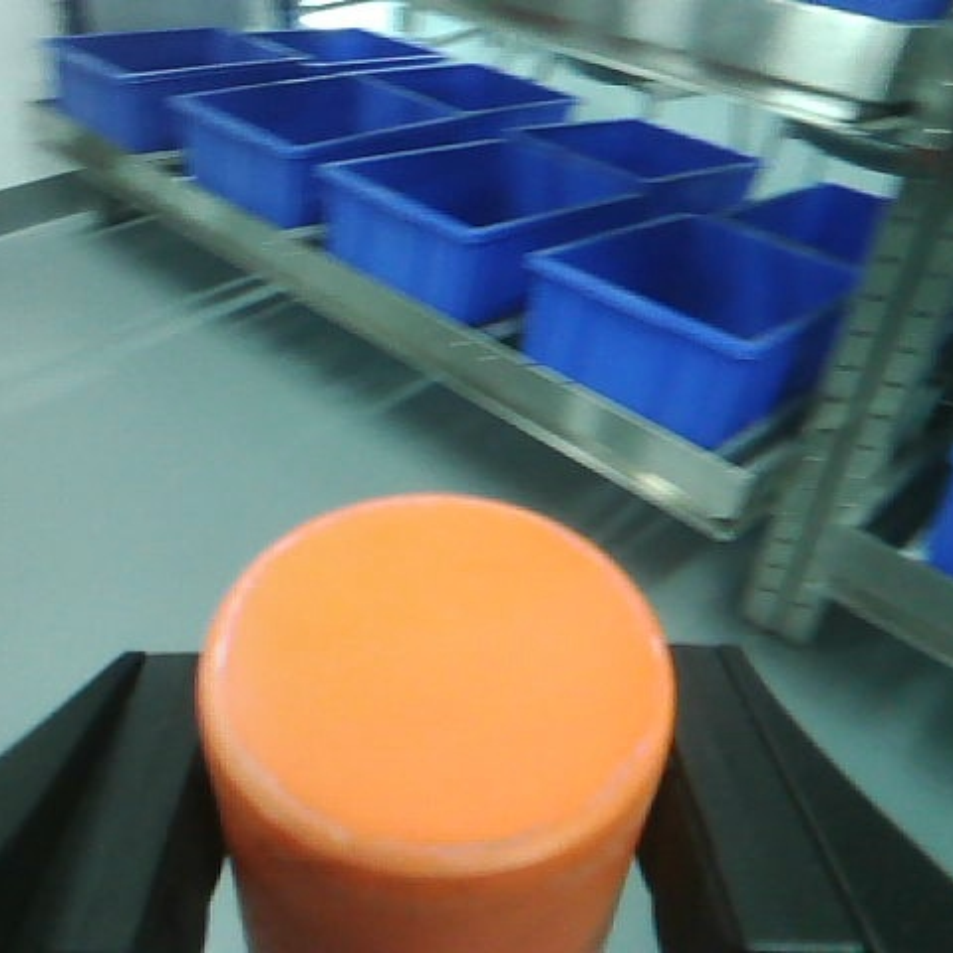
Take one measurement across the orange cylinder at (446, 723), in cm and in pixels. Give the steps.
Real span ≈ 4.9 cm
Endpoints: (197, 723), (676, 723)
Span in pixels = 676 − 197 = 479 px
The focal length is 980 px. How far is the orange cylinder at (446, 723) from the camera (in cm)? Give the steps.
Depth = focal length × real span / span in pixels = 980 × 4.9 / 479 = 10.0 cm
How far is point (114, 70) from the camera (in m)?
1.979
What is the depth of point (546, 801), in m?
0.093
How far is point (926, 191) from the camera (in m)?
1.108
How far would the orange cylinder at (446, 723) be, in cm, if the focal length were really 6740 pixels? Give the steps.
Depth = focal length × real span / span in pixels = 6740 × 4.9 / 479 = 68.9 cm
